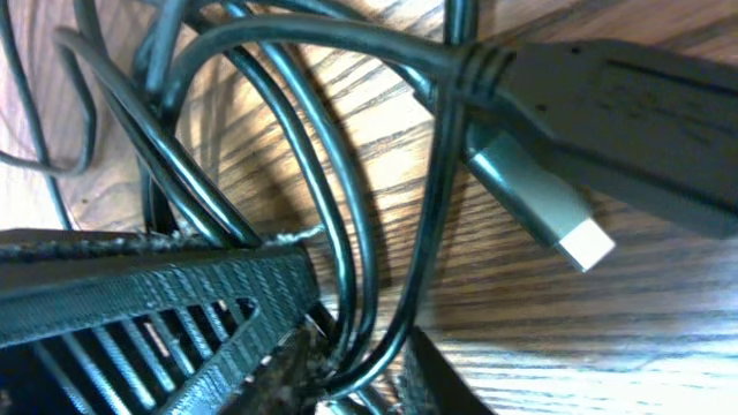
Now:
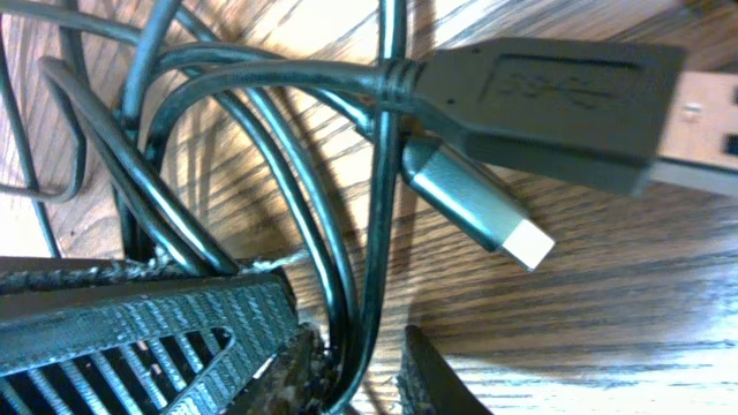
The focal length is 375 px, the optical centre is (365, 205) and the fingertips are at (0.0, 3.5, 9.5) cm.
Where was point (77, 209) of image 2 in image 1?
[88, 176]
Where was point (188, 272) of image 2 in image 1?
[212, 244]
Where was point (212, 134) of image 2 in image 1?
[228, 87]
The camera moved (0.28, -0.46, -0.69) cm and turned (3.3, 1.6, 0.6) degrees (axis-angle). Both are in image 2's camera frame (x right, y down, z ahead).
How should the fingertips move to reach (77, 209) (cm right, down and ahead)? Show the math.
Match in image 1: (88, 176)
Lens distortion: small
Without the rotation = (88, 176) rotated by (-3.3, -1.6, -0.6) degrees = (72, 200)
Disparity in y = 200 − 209 = -9 px, too small to triangulate
Depth ≈ 18.2 cm
Right of the camera = (x − centre x) × depth ÷ focal length = (77 − 365) × 18.2 ÷ 375 = -14.0 cm
Down from the camera = (y − centre y) × depth ÷ focal length = (209 − 205) × 18.2 ÷ 375 = 0.2 cm
From the fingertips = (right, down, depth) − fingertips = (-14.0, 0.2, 18.2) − (0.0, 3.5, 9.5) = (-14.0, -3.3, 8.7) cm
Would closing now pinch that exact spot? no
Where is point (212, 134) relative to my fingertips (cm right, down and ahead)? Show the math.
Match in image 1: (228, 87)
Lens distortion: small
Without the rotation = (228, 87) rotated by (-3.3, -1.6, -0.6) degrees = (217, 111)
Disparity in y = 111 − 134 = -23 px
Pixels from centre = 111 − 205 = -94 px
Depth = (focal length × move down − pixels from centre × move ahead) ÷ disparity = (375 × (-0.46) − (-94) × (-0.69)) ÷ (-23) = (-172.5 − 64.86) ÷ (-23) = -237.36 ÷ (-23) = 10.3 cm
Right of the camera = (x − centre x) × depth ÷ focal length = (212 − 365) × 10.3 ÷ 375 = -4.2 cm
Down from the camera = (y − centre y) × depth ÷ focal length = (134 − 205) × 10.3 ÷ 375 = -2.0 cm
From the fingertips = (right, down, depth) − fingertips = (-4.2, -2.0, 10.3) − (0.0, 3.5, 9.5) = (-4.2, -5.5, 0.8) cm
Would closing now pinch that exact spot? no
